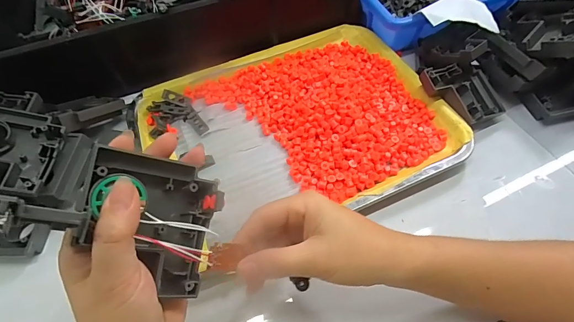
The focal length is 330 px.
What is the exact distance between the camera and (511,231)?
0.330 m

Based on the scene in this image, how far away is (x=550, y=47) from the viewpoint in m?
0.370

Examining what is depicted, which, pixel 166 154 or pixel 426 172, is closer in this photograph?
pixel 166 154

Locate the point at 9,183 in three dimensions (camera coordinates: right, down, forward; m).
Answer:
(-0.254, 0.021, 0.304)

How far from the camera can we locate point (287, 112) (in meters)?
0.403

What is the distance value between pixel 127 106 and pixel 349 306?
341 mm

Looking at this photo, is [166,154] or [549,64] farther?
[549,64]

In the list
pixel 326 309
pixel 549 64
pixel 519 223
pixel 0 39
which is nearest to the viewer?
pixel 326 309

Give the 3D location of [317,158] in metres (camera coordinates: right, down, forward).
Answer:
(0.033, -0.003, 0.367)

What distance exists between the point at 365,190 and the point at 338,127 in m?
0.077

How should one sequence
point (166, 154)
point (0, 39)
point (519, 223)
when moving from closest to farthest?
point (166, 154) → point (519, 223) → point (0, 39)

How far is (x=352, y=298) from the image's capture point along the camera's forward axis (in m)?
0.289

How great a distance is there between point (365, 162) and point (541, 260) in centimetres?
16.6

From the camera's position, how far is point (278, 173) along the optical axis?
373mm

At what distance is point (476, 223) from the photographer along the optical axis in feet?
1.110

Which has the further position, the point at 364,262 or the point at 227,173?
the point at 227,173

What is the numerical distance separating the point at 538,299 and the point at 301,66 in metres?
0.345

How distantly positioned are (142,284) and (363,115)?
11.37 inches

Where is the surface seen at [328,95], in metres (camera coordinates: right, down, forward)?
(0.050, -0.079, 0.399)

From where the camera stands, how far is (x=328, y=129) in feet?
1.231

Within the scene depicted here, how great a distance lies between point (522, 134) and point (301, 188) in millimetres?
274

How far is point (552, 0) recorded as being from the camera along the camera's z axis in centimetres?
42.2

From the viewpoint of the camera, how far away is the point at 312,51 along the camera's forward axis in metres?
0.465
